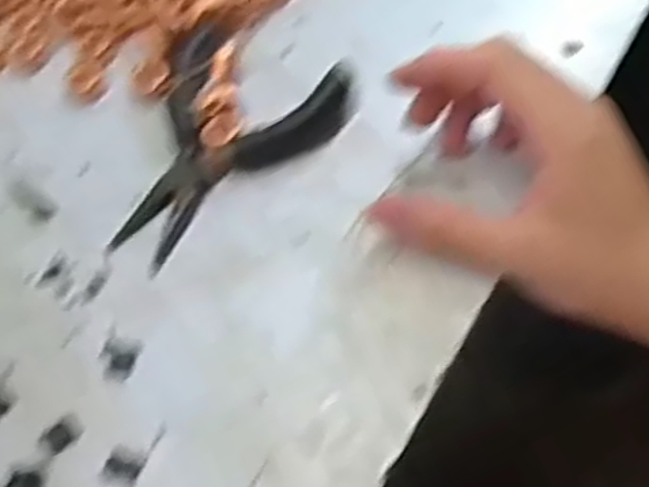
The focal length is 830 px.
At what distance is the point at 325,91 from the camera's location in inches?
15.02

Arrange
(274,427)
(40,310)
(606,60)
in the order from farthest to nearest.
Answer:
(606,60), (40,310), (274,427)

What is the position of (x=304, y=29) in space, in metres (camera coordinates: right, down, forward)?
(-0.010, -0.110, 0.421)

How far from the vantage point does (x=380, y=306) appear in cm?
33.2

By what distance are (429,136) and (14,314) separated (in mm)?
190

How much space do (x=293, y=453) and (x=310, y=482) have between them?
13 mm

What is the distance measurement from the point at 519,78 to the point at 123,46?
202mm

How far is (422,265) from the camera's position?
0.337 metres

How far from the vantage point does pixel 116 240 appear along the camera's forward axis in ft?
1.163

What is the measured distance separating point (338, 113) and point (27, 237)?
0.146 meters

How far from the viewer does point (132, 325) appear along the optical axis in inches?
13.07

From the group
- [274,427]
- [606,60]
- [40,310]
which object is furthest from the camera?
[606,60]

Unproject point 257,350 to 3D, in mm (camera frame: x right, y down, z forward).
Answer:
(-26, 41, 326)

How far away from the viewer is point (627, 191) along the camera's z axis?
12.26 inches

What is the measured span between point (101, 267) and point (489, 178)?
168mm

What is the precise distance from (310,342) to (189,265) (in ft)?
0.200

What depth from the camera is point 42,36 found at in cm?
41.9

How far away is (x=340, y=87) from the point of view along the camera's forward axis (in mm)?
382

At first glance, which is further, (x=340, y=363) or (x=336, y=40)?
(x=336, y=40)

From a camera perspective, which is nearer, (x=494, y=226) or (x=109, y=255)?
(x=494, y=226)

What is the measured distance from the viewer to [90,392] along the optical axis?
12.49 inches

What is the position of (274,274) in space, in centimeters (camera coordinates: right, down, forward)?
(-2.0, 1.2, 34.3)

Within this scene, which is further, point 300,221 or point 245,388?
point 300,221
